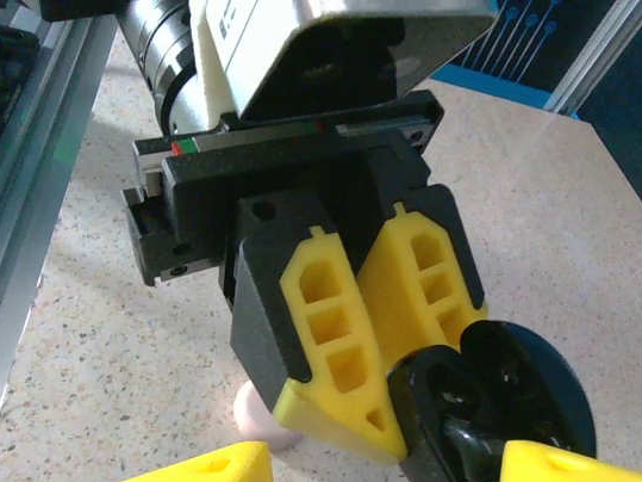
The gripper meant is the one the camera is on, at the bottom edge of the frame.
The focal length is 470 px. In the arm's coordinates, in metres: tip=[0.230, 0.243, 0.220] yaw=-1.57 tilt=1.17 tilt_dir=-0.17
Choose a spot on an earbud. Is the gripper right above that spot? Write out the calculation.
Earbud: pixel (473, 450)
Spot straight below the gripper: below the image
Gap right in the image ≈ 0.022 m
Gap up in the image ≈ 0.005 m
Image right, in the arm's axes = (cos(yaw), sin(yaw)) = (cos(-1.57), sin(-1.57)) = (0.001, -1.000)
Image up, in the arm's axes = (-sin(yaw), cos(yaw)) = (1.000, 0.001)
Move = gap right * image right + gap up * image up = 0.022 * (0.001, -1.000) + 0.005 * (1.000, 0.001) = (0.005, -0.022) m
New position = tip + move = (0.230, 0.243) + (0.005, -0.022) = (0.235, 0.221) m
Distance to move = sqrt(0.005^2 + (-0.022)^2) = 0.023 m
Lined up (within 0.02 m)? 0.023 >= 0.02, so no
